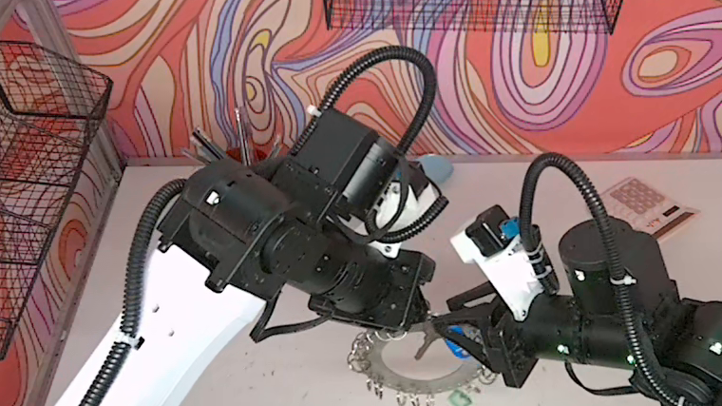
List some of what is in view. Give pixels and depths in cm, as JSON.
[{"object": "aluminium frame post", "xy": [61, 43], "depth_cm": 105.8}]
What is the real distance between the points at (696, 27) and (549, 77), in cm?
24.0
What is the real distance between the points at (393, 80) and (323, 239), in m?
0.754
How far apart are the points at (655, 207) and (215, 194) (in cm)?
88.4
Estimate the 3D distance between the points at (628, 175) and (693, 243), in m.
0.174
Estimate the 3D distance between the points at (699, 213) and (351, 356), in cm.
68.3
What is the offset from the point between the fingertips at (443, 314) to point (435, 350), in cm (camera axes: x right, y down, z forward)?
-0.7, 3.6, 0.4
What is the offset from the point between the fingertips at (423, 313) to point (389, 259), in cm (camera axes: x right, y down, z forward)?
-2.8, -5.5, -8.2
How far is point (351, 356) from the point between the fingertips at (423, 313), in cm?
10.4
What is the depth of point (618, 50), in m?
1.138
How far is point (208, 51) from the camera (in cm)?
111.8
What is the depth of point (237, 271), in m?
0.408
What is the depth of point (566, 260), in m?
0.516
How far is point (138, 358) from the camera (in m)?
0.408
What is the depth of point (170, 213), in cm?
43.2
